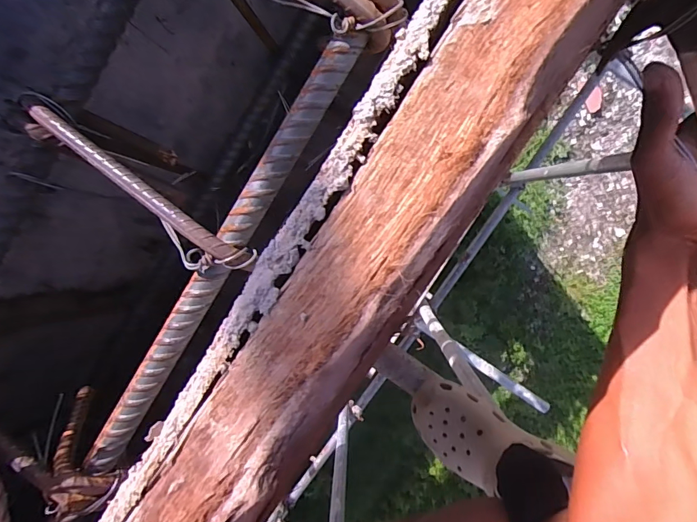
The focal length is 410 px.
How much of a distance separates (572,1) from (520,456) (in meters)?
0.353

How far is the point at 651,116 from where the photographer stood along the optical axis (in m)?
0.261

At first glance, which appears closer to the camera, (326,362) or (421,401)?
(326,362)

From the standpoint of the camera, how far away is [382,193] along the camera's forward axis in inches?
5.09

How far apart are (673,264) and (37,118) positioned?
1.331ft

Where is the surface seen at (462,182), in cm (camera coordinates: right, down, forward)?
(3.5, -2.4, 12.6)

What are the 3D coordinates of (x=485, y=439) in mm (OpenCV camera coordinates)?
(175, 227, 515)

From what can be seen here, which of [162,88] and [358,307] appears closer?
[358,307]

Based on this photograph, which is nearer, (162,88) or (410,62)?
(410,62)

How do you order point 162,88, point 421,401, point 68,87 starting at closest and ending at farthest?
1. point 68,87
2. point 162,88
3. point 421,401

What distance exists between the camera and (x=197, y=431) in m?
0.140

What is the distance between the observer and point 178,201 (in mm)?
417

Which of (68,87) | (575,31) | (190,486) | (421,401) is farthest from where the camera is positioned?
(421,401)

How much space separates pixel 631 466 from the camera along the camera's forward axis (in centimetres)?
25.3

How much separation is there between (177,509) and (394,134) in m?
0.147

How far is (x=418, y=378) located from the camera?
0.582 metres

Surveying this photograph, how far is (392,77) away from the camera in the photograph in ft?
0.411

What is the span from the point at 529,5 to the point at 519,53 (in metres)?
0.014

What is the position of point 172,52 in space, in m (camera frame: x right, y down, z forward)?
(-0.163, -0.194, 0.390)

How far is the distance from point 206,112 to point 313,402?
0.436 m

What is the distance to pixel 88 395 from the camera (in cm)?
29.4

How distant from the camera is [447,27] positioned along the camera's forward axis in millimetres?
125

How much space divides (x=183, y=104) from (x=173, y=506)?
0.408 m
